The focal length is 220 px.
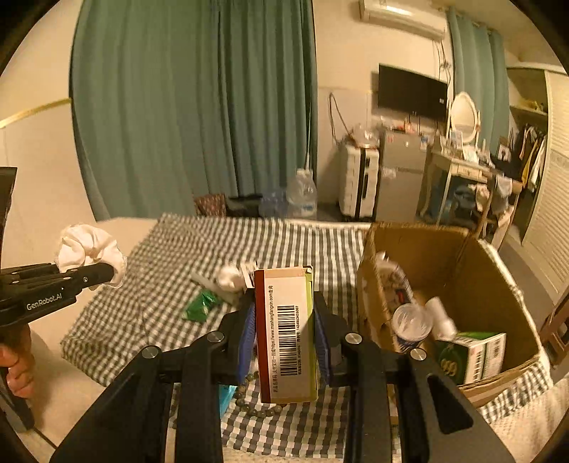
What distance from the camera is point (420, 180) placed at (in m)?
1.545

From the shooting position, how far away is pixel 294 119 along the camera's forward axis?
1.855 meters

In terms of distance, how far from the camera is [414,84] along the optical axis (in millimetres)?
1345

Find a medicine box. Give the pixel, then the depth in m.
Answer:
(286, 331), 0.099 m

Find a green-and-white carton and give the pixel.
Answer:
(469, 353)

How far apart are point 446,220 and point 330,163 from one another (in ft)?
4.041

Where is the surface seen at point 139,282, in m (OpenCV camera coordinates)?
(-0.344, 0.105, 0.433)

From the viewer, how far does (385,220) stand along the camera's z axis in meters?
1.780

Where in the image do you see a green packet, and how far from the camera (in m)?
(200, 304), 0.366 m

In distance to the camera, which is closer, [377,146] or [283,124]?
[377,146]

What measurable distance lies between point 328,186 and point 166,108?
159.8 cm

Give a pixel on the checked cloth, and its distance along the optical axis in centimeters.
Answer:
(221, 239), 55.0 centimeters

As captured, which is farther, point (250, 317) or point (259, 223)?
point (259, 223)

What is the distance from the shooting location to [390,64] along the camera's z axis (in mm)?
1337

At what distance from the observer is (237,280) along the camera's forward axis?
391mm

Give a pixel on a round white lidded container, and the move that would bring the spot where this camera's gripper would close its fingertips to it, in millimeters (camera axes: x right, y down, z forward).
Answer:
(410,320), offset (170, 74, 117)

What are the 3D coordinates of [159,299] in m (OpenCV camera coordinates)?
(-0.261, 0.128, 0.396)

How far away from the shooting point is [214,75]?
5.176ft

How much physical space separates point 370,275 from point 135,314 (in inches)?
17.40

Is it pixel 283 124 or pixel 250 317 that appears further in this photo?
pixel 283 124

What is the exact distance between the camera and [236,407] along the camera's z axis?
239 mm

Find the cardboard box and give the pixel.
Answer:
(497,281)

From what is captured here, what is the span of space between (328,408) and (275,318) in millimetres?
244
